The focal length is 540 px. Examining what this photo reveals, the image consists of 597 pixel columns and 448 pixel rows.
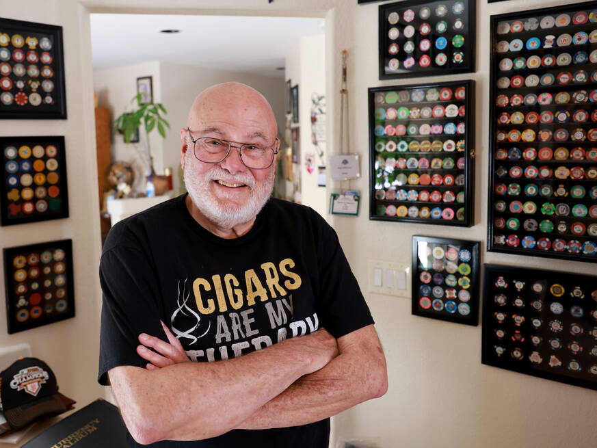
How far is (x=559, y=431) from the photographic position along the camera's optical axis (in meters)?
1.79

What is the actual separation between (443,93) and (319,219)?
75 cm

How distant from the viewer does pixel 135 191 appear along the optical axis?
7.42 metres

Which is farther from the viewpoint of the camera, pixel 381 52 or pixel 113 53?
pixel 113 53

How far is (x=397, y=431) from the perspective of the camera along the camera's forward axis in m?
2.14

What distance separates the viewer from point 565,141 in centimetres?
165

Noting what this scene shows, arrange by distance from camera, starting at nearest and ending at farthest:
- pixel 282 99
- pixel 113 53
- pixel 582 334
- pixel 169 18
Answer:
1. pixel 582 334
2. pixel 169 18
3. pixel 113 53
4. pixel 282 99

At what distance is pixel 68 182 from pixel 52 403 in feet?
2.81

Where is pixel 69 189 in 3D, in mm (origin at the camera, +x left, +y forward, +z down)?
(940, 2213, -143)

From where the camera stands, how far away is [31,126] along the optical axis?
6.84ft

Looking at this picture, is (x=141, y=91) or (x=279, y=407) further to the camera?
(x=141, y=91)

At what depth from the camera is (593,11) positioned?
1.56m

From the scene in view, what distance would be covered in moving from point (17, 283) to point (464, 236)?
170cm

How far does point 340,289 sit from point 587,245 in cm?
83

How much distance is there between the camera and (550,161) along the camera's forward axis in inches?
66.2

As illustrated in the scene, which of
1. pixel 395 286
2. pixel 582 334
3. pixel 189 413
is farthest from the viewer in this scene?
pixel 395 286

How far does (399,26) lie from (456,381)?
131cm

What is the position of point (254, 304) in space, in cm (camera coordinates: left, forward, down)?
(10, 123, 18)

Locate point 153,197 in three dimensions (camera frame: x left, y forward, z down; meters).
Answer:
(1.71, 6.37, -0.32)

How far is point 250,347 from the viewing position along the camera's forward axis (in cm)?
122

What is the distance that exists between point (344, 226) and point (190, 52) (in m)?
4.78

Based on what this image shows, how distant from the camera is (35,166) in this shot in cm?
209

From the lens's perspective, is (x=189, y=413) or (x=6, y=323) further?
(x=6, y=323)
